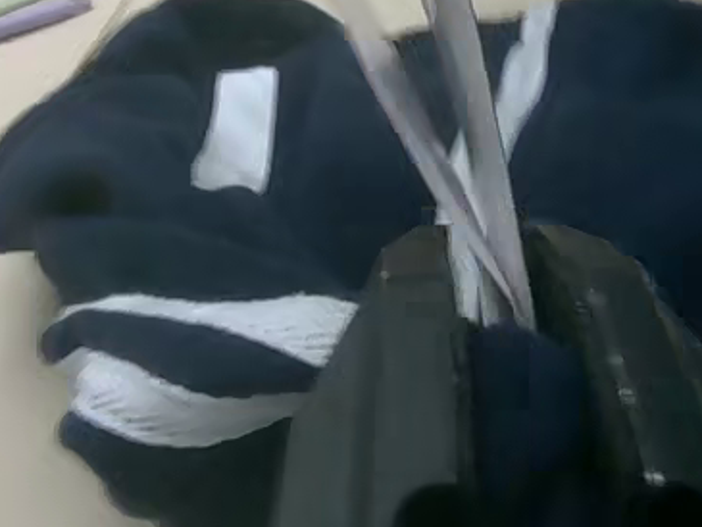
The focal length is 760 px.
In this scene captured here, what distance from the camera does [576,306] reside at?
73 millimetres

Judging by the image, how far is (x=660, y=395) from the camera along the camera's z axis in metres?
0.063

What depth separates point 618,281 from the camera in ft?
0.245

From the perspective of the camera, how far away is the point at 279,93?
0.206m

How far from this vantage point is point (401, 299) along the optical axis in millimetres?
72

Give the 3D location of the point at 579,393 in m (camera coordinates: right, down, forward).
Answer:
(0.021, 0.012, 0.068)

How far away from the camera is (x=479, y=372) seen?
70 millimetres

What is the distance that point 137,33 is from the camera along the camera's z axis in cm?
25.0

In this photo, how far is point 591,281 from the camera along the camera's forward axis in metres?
0.075
